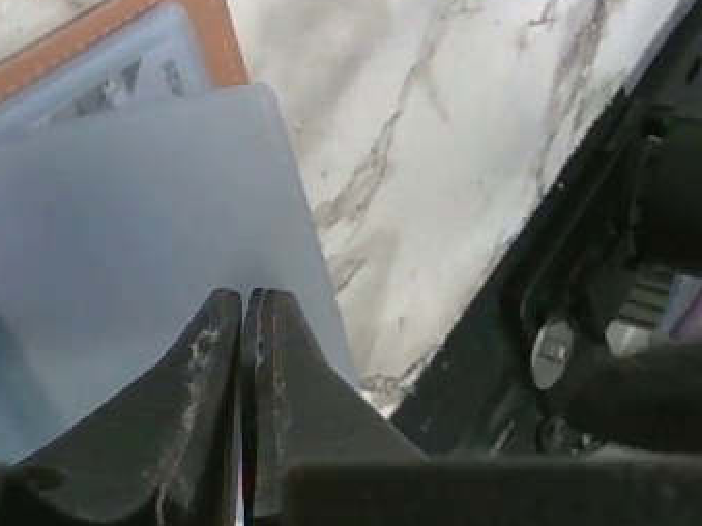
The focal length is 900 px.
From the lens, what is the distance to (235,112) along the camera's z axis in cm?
18.9

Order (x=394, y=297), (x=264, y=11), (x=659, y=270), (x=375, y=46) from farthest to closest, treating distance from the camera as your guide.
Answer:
(x=659, y=270), (x=394, y=297), (x=375, y=46), (x=264, y=11)

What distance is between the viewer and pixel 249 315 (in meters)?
0.130

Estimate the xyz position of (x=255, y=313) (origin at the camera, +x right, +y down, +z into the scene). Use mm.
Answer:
(-14, 7, 131)

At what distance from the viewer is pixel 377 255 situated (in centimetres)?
25.2

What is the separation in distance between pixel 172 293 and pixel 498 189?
0.147 meters

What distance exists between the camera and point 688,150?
347 millimetres

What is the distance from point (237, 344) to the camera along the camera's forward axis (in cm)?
11.6

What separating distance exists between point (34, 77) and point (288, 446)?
0.323 ft

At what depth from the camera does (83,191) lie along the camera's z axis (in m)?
0.159

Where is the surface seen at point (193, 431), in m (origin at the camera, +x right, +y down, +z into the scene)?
(-0.015, 0.016, 0.087)

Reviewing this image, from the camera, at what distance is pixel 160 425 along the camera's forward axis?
0.088 metres

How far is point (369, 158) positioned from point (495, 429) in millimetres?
136

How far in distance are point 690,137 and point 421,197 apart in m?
0.145

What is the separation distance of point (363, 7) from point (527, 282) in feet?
0.426

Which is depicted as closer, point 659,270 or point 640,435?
point 640,435

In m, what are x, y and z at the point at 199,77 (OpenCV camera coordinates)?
(-0.031, -0.038, 0.179)

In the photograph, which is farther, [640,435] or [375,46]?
[375,46]

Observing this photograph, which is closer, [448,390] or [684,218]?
[448,390]

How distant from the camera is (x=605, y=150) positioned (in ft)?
1.134

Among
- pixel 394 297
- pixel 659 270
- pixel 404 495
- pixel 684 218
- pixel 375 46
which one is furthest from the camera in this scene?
pixel 659 270

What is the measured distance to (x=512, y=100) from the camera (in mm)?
291
